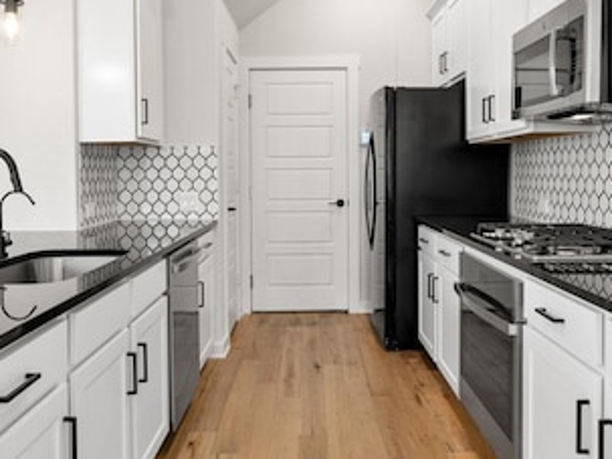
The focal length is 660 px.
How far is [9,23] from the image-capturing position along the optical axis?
278 centimetres

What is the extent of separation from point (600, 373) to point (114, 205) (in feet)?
10.5

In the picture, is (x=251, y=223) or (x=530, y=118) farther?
(x=251, y=223)

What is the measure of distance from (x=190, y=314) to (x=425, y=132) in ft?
6.56

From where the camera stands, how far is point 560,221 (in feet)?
11.2

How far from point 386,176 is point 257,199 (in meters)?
1.50

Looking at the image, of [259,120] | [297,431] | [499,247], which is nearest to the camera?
[499,247]

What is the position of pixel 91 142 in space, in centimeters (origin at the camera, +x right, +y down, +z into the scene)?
(-117, -48, 358)

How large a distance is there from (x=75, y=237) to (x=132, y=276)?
3.48 ft

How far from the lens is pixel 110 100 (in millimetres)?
3532

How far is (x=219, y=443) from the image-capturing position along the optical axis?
120 inches

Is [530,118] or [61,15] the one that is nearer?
[530,118]

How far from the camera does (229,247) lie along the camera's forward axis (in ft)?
15.5

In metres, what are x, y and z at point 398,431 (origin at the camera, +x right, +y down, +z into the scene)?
(0.43, 0.94, 3.18)

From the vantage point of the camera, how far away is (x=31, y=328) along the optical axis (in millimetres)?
1378

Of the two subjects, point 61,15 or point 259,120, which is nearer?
point 61,15

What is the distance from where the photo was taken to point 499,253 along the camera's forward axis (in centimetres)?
252

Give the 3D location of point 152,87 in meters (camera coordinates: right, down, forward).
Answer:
(-0.90, -0.83, 3.81)

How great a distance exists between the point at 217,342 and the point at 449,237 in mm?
1760

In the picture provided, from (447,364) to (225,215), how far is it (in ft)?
5.80

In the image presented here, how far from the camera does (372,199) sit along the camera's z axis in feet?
15.6

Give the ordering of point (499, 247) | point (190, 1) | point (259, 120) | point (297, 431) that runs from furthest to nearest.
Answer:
point (259, 120)
point (190, 1)
point (297, 431)
point (499, 247)

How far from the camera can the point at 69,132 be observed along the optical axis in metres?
3.52
